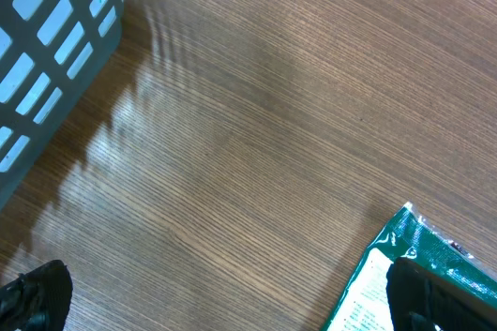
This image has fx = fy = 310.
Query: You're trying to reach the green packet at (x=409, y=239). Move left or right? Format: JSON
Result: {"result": "right"}
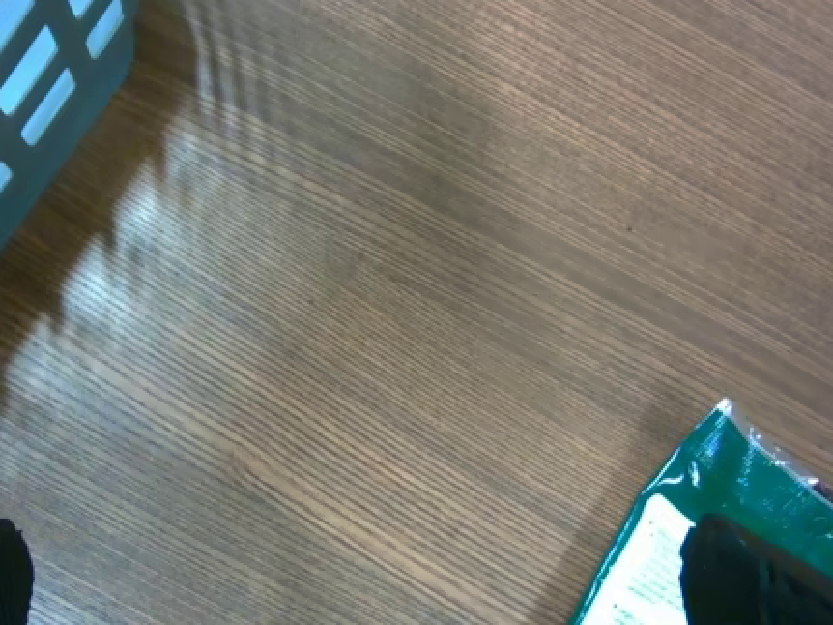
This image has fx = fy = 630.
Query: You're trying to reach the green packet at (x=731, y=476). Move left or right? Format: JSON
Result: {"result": "right"}
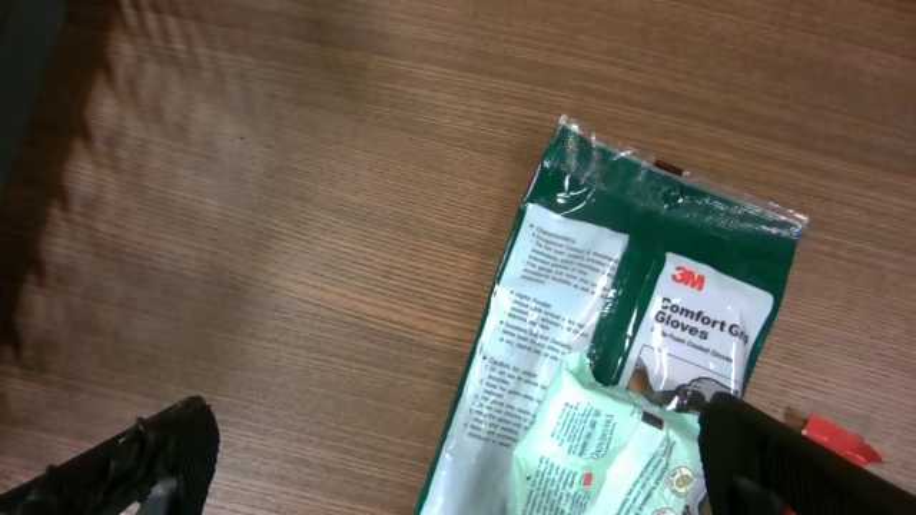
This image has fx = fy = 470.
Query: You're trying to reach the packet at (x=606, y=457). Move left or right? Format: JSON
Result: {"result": "right"}
